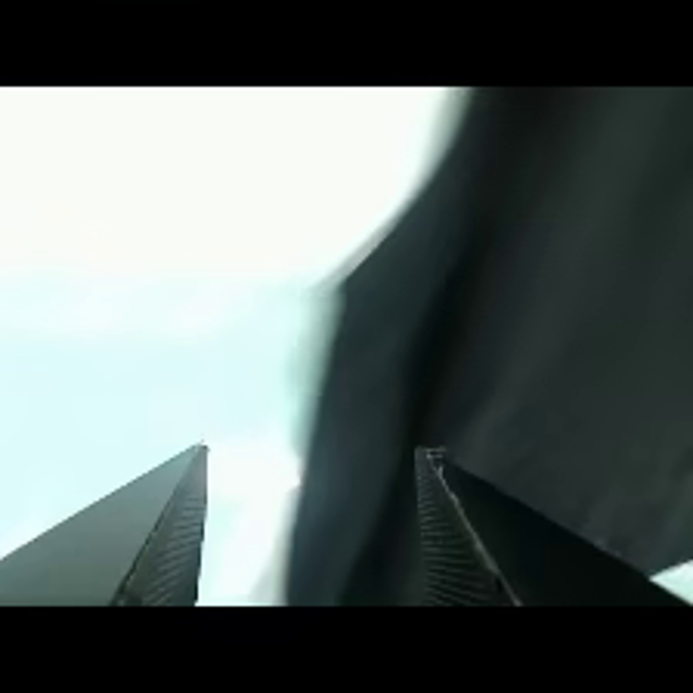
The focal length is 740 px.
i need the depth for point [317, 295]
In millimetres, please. around 270 mm
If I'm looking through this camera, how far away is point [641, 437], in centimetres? around 40.8 cm
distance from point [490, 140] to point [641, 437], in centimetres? around 21.3 cm
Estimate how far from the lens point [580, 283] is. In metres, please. around 0.332 m
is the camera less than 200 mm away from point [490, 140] no
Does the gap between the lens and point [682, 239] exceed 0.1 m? yes
